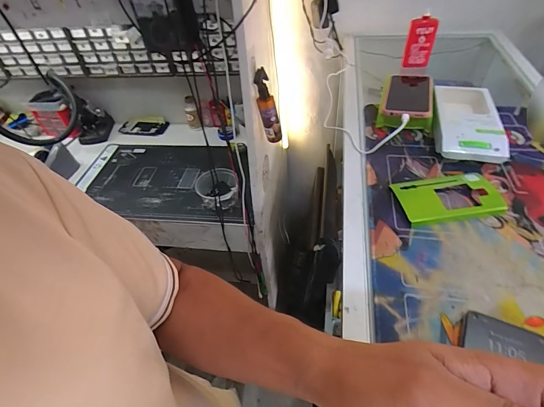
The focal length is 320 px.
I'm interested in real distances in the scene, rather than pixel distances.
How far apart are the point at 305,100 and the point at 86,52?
2.098 ft

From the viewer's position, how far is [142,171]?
98.2 centimetres

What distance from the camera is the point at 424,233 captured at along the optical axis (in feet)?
1.372

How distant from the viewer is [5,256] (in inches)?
6.60

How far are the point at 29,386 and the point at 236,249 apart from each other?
29.51 inches

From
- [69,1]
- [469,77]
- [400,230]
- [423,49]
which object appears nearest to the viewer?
[400,230]

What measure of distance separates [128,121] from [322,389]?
3.640ft

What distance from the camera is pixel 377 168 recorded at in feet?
1.670

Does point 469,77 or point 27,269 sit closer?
point 27,269

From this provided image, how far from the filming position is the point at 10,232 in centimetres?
17.3

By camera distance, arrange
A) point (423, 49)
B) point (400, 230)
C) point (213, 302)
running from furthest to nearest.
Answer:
point (423, 49), point (400, 230), point (213, 302)

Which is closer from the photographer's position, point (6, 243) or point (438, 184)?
point (6, 243)

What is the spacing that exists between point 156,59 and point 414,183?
716mm

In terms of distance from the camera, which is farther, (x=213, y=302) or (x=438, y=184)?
(x=438, y=184)

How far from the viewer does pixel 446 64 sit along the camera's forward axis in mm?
893

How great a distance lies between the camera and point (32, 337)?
0.162 m

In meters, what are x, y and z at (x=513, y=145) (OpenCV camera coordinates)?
(0.388, -0.093, 0.519)

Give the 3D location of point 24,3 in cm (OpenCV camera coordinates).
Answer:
(-47.6, -38.5, 62.0)

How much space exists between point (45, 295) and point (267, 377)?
0.549 ft

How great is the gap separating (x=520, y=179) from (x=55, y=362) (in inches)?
22.69

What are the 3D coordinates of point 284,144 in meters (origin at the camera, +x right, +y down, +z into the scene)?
(0.044, -0.205, 1.125)

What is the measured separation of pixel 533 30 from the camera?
32.59 inches

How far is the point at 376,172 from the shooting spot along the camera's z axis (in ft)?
1.668
